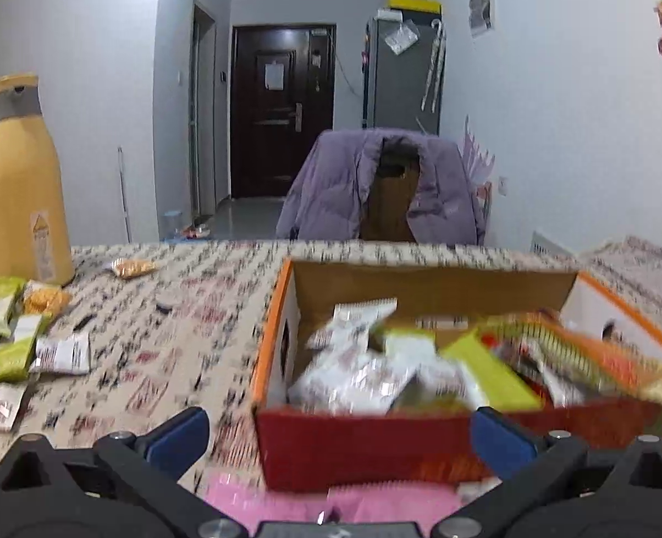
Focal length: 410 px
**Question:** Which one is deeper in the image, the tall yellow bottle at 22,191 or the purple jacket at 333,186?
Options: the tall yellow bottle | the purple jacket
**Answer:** the purple jacket

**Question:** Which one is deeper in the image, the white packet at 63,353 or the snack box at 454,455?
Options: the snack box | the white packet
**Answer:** the white packet

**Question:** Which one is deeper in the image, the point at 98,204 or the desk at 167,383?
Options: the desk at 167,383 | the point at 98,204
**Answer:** the point at 98,204

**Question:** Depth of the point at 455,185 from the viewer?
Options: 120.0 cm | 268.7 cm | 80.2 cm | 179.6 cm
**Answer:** 120.0 cm

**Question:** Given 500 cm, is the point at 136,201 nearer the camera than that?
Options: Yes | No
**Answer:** Yes

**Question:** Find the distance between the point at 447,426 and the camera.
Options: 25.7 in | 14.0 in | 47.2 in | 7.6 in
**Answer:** 7.6 in

